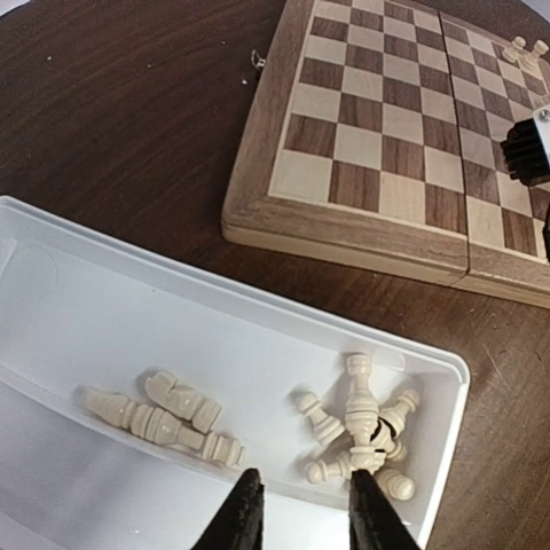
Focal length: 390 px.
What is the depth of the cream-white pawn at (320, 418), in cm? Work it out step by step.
True size ≈ 2.7 cm
Edge pixels: (302, 395), (335, 438)
Apparent size = √((335 − 302)² + (438 − 395)²) = 54 px
Depth = focal length × true size ÷ apparent size = 390 × 2.7 ÷ 54 = 19.5 cm
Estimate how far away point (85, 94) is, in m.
0.23
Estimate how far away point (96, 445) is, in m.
0.17
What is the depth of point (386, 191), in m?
0.22
